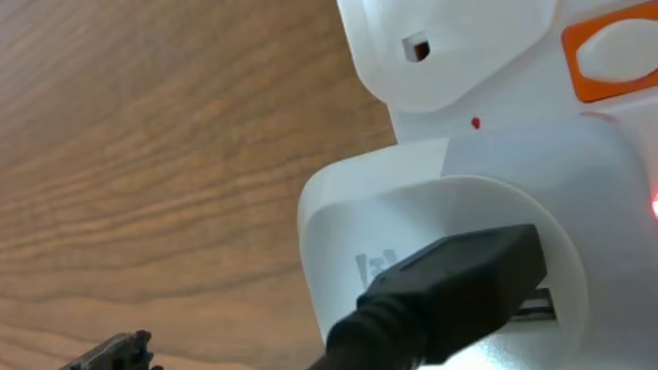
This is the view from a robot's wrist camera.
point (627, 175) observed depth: 68 millimeters.
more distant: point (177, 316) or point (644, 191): Point (177, 316).
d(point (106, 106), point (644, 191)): 222 millimeters.
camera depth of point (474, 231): 75 millimeters.
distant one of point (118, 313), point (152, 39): Point (118, 313).
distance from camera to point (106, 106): 233 millimeters.
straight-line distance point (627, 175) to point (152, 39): 188 millimeters.
